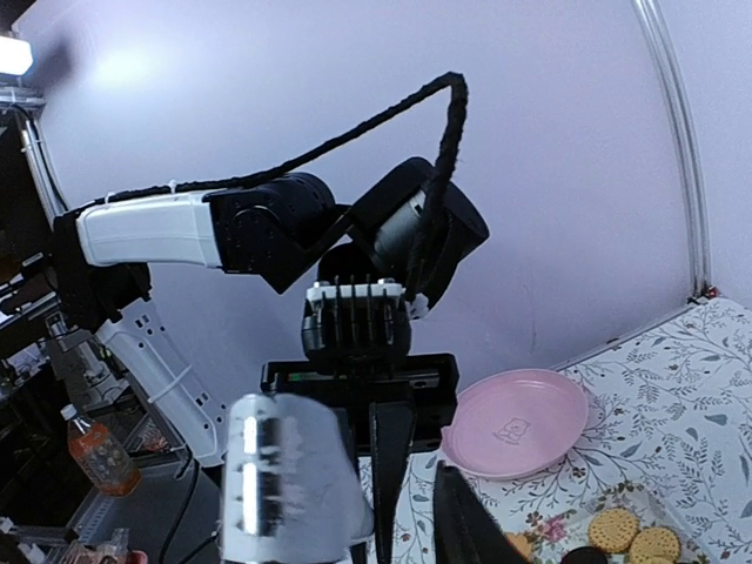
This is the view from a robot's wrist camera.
Operator: how much do i slide the jaws over and up or down so they're lined up on the floral tray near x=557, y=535
Answer in inches.
Robot: right: 6.9, then down: 10.7
Operator: If the hand keeps moving straight where it points, how far until the fingertips are level with the floral tray? Answer in inches. Leave out the unit.
Robot: 4.4
